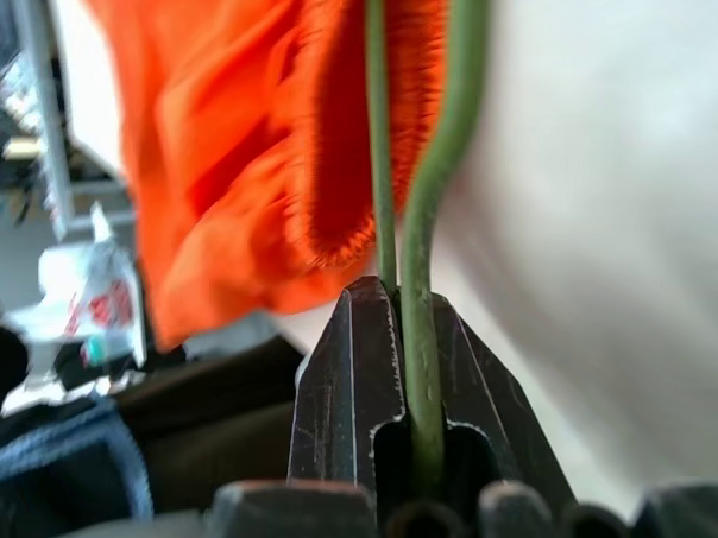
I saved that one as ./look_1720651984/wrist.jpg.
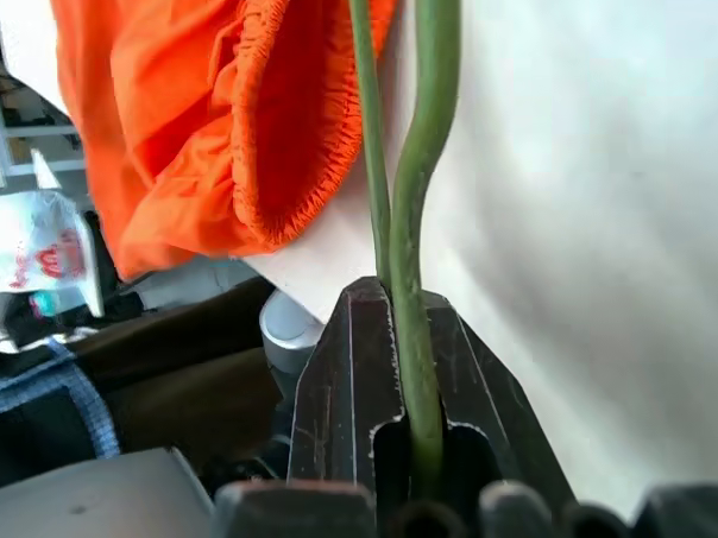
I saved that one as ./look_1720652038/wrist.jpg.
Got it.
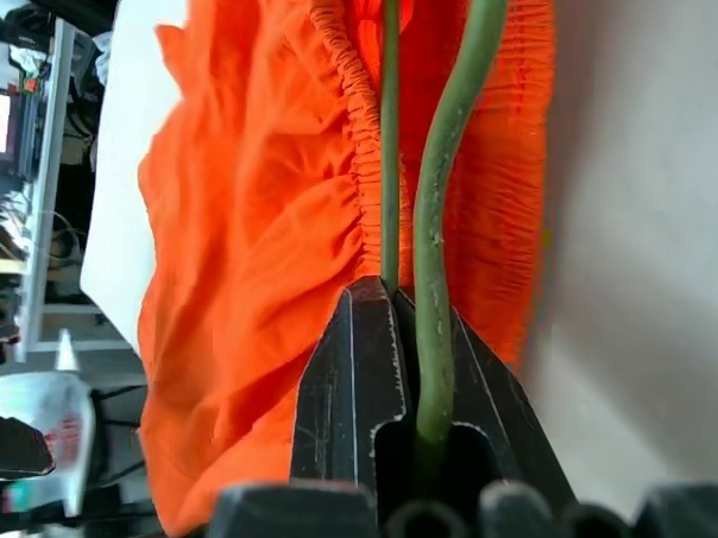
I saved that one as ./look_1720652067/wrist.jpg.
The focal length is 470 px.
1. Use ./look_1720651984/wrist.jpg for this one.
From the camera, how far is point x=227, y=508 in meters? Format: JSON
{"result_m": 0.046}
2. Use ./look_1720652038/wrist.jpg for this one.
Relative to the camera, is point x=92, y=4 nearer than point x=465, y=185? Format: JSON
{"result": false}
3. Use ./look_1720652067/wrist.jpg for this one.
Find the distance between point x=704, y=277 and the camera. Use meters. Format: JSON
{"result_m": 0.107}
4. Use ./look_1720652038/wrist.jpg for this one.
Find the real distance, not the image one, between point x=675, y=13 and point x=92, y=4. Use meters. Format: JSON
{"result_m": 0.252}
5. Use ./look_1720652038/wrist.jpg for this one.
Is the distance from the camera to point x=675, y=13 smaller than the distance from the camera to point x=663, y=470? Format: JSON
{"result": true}
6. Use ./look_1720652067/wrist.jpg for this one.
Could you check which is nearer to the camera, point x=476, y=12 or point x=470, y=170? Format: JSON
{"result": "point x=476, y=12"}
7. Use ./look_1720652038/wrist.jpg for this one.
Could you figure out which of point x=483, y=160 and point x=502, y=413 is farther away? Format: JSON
{"result": "point x=483, y=160"}
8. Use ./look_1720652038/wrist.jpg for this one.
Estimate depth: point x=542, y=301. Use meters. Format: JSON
{"result_m": 0.116}
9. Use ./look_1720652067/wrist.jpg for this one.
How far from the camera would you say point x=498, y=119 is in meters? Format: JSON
{"result_m": 0.117}
